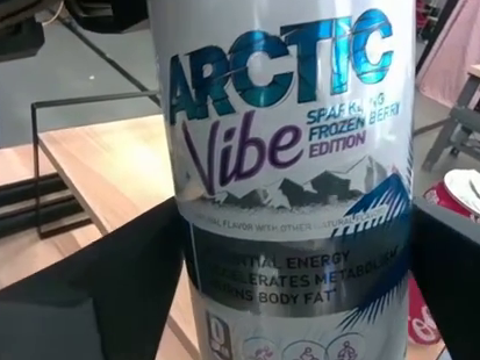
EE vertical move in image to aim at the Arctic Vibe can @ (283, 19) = Up.
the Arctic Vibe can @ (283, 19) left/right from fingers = 0.007m left.
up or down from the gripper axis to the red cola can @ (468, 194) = Down.
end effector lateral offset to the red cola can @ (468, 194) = 0.118m right.
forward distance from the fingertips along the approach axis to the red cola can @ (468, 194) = 0.119m.
